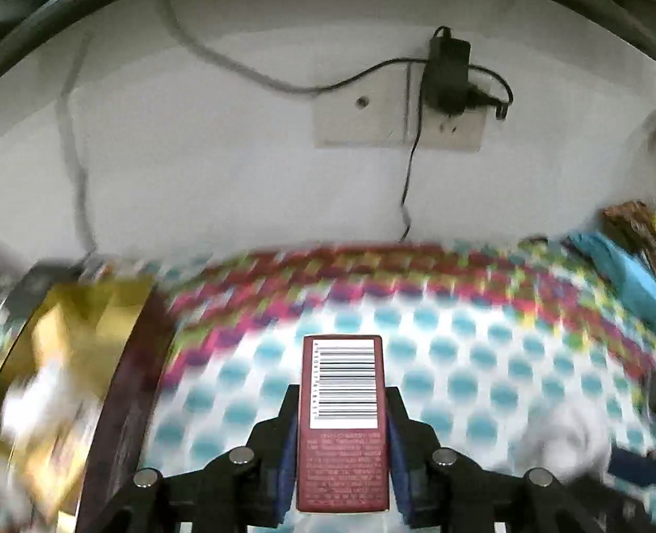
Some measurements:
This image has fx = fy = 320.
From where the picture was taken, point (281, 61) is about 10 inches away.
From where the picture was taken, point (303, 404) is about 4 inches away.
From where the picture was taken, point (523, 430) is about 7 inches away.
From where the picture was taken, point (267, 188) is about 13 inches away.
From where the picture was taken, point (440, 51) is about 8 inches away.
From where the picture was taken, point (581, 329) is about 10 inches away.
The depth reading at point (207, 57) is 9 inches.
